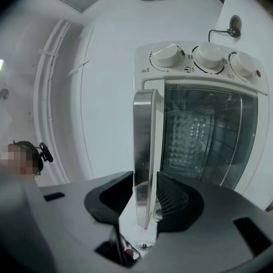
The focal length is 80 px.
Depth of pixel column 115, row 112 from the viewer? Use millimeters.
795

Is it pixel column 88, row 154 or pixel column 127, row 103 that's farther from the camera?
pixel column 88, row 154

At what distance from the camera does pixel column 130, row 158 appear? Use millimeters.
858

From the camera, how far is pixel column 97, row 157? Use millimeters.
1114

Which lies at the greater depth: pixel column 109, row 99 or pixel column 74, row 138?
pixel column 74, row 138

